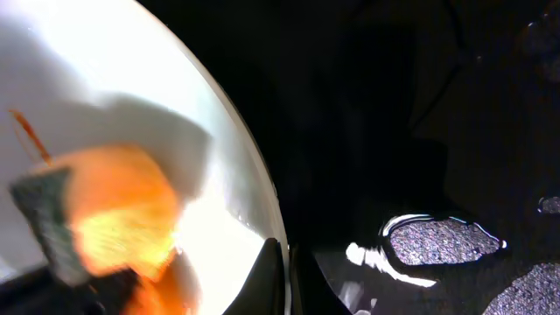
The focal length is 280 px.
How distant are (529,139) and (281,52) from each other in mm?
72

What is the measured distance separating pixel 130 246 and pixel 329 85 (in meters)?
0.084

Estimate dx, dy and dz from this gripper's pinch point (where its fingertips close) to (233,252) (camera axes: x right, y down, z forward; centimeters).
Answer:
(-1.7, 0.2, 1.4)

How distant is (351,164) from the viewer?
3.49 inches

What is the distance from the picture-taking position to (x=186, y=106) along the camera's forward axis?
3.83 inches

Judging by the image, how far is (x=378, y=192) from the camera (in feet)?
0.292

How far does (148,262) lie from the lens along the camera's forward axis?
0.101 meters

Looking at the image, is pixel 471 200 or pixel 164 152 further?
pixel 164 152

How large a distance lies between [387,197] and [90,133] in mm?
111

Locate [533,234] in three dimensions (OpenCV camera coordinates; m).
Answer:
(0.074, 0.023, 0.081)

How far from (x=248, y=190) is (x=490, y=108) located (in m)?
0.076

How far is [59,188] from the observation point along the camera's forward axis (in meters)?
0.090

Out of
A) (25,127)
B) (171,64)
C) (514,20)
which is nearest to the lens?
(514,20)

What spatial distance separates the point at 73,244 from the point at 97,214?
13 mm

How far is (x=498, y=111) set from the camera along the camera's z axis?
7.5 cm

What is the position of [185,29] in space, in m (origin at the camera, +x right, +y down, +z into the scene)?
(-0.029, -0.040, 0.090)

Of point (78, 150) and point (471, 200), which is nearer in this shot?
point (471, 200)

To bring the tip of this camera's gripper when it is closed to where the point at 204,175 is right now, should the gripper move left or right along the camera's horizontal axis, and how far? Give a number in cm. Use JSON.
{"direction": "left", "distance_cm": 2.6}

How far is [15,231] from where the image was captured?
13.5 centimetres

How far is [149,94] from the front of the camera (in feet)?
0.326

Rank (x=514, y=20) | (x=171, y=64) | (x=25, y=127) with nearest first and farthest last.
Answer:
(x=514, y=20), (x=171, y=64), (x=25, y=127)

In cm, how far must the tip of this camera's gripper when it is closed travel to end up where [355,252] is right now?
2.7

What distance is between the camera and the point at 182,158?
0.103 m

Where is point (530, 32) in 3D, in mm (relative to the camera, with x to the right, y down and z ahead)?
(62, -30, 69)

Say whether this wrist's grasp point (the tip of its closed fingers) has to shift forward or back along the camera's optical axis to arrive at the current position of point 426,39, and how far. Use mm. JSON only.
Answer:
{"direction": "back", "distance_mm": 20}

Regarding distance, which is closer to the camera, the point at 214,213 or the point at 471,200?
the point at 471,200
